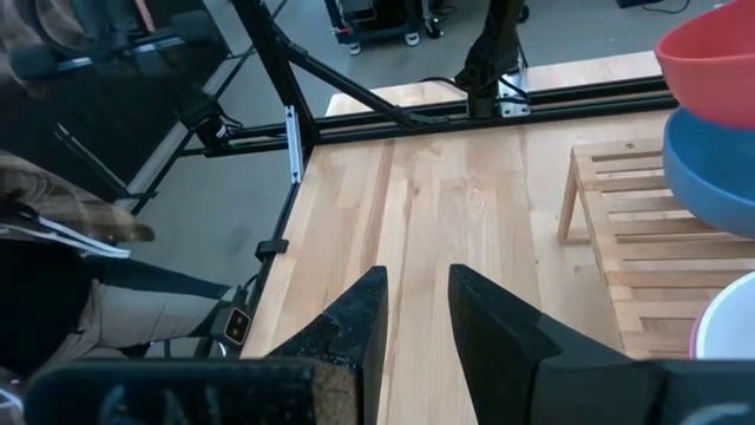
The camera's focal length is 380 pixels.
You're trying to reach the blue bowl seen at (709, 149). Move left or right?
Should be right.
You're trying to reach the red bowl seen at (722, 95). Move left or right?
Should be right.
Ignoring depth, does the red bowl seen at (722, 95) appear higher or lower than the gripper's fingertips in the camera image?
The red bowl seen at (722, 95) is higher in the camera image.
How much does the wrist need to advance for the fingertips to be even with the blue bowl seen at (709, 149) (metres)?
Estimated 0.247 metres.
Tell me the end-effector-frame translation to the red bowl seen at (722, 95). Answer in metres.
You'd move 0.217 metres right, 0.042 metres up and 0.166 metres forward.
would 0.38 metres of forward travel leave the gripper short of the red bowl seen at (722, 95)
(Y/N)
N
